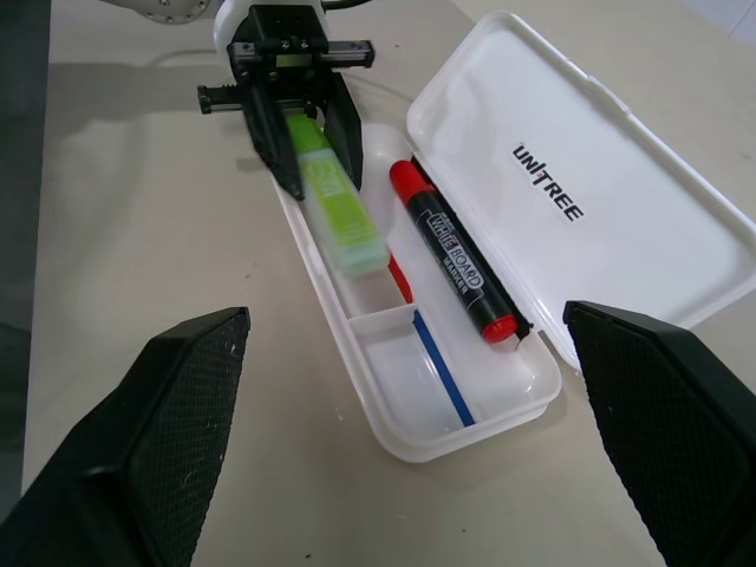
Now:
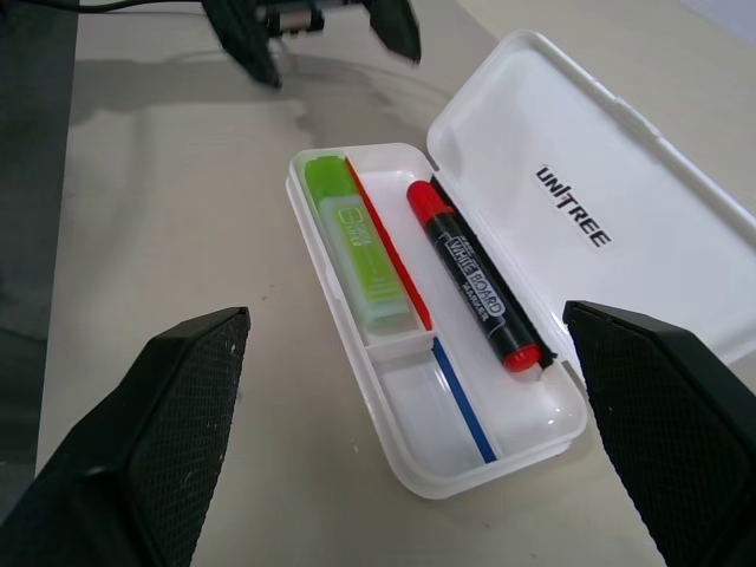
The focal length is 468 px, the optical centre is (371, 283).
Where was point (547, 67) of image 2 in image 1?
[523, 48]
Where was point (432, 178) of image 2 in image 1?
[413, 158]
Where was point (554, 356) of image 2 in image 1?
[531, 326]
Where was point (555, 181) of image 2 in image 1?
[531, 158]
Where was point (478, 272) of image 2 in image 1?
[458, 247]
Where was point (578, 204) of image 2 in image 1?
[552, 181]
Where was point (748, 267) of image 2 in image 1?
[709, 236]
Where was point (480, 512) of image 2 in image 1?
[460, 473]
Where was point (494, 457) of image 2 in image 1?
[473, 421]
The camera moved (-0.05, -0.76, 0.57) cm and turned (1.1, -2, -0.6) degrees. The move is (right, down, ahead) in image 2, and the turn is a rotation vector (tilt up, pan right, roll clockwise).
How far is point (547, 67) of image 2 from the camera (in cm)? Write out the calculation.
Match in image 1: (523, 48)
Lens distortion: small
With the camera's turn undone = (523, 48) rotated by (-1.1, 2, 0.6) degrees = (542, 58)
Shift in y = 58 − 67 = -9 px, too small to triangulate
Depth by eye ≈ 23.5 cm
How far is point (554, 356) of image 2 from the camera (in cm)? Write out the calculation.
Match in image 1: (531, 326)
Lens distortion: small
With the camera's turn undone = (531, 326) rotated by (-1.1, 2, 0.6) degrees = (549, 337)
Shift in y = 337 − 356 = -19 px
Pixels from centre = 337 − 283 = 54 px
Depth = (focal length × move down − pixels from centre × move ahead) ÷ shift = (468 × (-0.76) − 54 × 0.57) ÷ (-19) = (-355.68 − 30.78) ÷ (-19) = -386.46 ÷ (-19) = 20.3 cm
